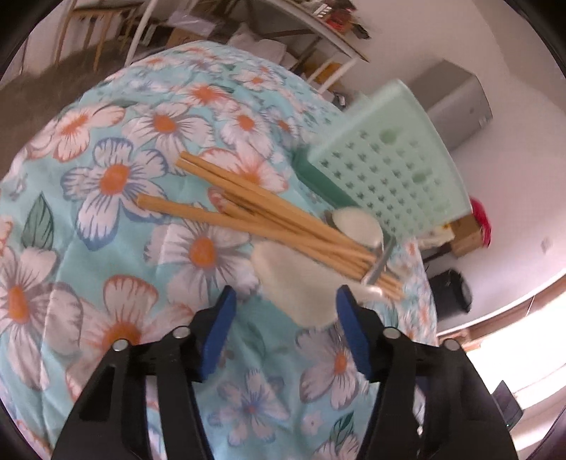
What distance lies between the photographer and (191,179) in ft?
0.408

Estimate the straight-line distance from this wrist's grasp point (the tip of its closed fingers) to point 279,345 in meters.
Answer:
0.031

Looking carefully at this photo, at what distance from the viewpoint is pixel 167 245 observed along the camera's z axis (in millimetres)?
100

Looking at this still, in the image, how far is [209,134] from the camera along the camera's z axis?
0.140 metres

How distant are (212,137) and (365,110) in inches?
5.01

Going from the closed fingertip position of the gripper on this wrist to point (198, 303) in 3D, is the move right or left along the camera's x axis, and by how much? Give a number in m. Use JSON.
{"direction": "left", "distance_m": 0.042}

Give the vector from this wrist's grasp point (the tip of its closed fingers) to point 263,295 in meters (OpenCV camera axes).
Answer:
(-0.012, -0.001, -0.005)

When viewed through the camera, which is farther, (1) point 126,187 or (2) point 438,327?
(2) point 438,327

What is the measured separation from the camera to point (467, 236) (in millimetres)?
1173

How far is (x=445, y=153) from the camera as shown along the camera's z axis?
15.3 centimetres

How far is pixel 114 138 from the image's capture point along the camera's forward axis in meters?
0.092

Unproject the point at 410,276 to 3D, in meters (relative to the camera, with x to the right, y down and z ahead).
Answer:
(0.200, 0.060, 0.294)

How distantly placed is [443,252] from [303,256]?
1.868 m

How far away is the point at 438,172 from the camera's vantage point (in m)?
0.172

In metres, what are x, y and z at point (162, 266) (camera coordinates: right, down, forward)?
(-0.060, 0.014, 0.095)

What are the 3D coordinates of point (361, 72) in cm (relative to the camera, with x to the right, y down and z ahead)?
(79.5, -167.2, 161.9)

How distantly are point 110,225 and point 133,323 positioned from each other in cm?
4.8

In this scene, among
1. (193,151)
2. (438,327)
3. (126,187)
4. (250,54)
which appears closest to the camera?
(126,187)

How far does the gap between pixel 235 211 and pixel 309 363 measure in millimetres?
109

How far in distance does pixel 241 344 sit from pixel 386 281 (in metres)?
0.191

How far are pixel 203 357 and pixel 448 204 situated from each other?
0.271m

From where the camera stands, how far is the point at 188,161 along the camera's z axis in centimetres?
11.9

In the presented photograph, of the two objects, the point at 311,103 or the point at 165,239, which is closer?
the point at 165,239

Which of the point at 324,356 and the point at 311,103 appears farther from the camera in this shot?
the point at 311,103

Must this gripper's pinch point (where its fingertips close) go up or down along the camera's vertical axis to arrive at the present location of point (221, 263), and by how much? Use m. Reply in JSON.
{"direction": "up", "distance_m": 0.021}

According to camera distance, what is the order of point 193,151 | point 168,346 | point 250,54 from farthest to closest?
point 250,54 > point 193,151 > point 168,346

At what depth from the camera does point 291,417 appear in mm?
97
